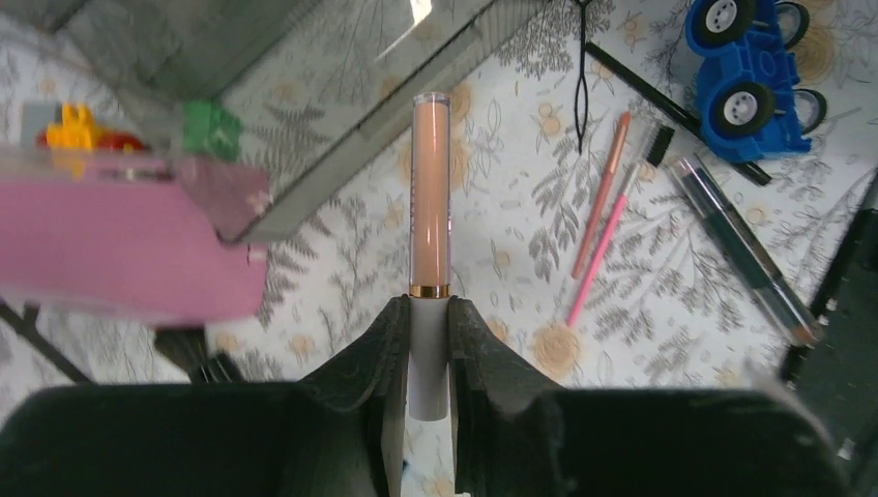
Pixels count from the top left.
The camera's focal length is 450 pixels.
Depth to the peach lip-gloss tube, please.
[1] 0.236 metres
[2] 0.390 metres
[3] 0.087 metres
[4] 0.143 metres
4

What's the real length of the peach lip-gloss tube, longest dimension?
[1] 0.106 metres
[2] 0.185 metres
1

Ignore everything else; how wide is the peach lip-gloss tube?
0.012 metres

how far apart the blue toy car near x=741, y=31 and the peach lip-gloss tube near x=431, y=126
[1] 0.177 metres
[2] 0.116 metres
[3] 0.270 metres
[4] 0.412 metres
1

please estimate depth for the blue toy car
[1] 0.110 metres
[2] 0.213 metres
2

